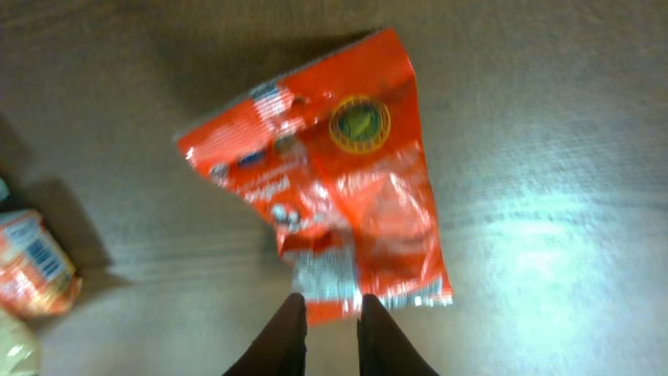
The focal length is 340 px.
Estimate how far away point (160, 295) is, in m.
0.255
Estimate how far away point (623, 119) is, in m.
0.169
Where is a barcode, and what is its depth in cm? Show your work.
Position in the image: (45, 259)
Opposite edges: (32, 242), (57, 273)
Size in the image = sqrt((57 - 32)**2 + (273 - 242)**2) = 40 px
Real size ~ 2.6 cm
Distance from the camera = focal length * real size / size in the image = 340 * 2.6 / 40 = 22.1 cm
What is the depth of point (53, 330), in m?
0.285
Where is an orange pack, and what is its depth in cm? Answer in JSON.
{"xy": [309, 146], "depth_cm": 14.5}
